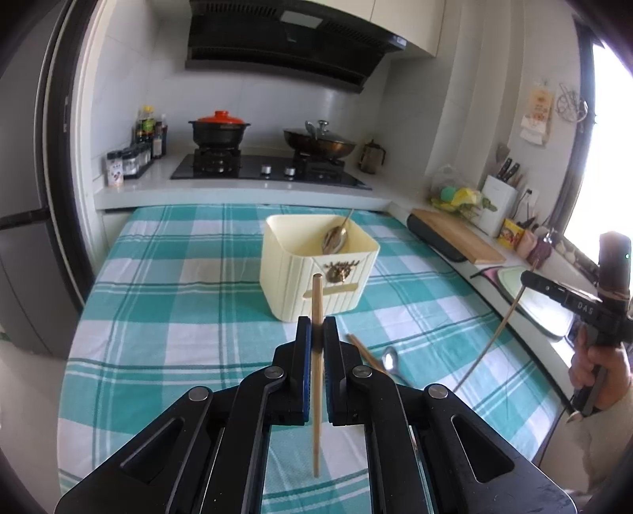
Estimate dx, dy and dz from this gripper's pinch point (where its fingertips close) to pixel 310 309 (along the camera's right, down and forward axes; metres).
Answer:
(-0.005, 0.039, 0.244)

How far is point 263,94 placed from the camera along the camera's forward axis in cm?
98.2

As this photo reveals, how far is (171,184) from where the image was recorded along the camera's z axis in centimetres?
62.2

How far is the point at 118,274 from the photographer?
14.14 inches

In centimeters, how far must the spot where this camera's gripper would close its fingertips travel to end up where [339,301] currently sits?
27.0

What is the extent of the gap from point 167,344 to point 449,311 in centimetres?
54.3

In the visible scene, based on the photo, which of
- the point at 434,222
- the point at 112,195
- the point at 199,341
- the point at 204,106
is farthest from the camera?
the point at 204,106

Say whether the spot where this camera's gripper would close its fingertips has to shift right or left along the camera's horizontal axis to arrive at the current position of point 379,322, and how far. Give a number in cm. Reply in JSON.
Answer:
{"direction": "right", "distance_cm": 11.6}

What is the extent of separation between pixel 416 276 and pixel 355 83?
1045 millimetres

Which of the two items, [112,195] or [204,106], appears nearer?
[112,195]

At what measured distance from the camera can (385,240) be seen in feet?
2.324

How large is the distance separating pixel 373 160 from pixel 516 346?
3.752 feet

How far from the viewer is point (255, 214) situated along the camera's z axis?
66.5cm

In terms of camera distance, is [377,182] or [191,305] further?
[377,182]

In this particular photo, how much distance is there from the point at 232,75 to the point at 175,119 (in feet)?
1.135

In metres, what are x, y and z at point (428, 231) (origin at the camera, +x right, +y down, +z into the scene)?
(0.363, -0.094, 0.712)

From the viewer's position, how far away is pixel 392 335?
39.3cm

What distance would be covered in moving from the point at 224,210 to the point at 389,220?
1.858 ft

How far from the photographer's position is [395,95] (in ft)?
3.471

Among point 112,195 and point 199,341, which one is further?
point 112,195

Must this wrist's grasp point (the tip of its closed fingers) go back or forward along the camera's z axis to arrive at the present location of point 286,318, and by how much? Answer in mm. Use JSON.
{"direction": "forward", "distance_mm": 238}

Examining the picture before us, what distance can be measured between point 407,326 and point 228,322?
1.022 feet

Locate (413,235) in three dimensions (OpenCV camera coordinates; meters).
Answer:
(0.340, -0.090, 0.790)

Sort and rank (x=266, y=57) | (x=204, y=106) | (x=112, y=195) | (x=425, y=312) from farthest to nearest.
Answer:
(x=204, y=106)
(x=266, y=57)
(x=112, y=195)
(x=425, y=312)

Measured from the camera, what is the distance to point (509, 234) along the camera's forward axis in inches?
31.72

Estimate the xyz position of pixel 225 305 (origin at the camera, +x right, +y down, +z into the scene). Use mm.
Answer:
(-145, 71, 375)

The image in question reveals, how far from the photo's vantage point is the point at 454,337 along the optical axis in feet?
1.345
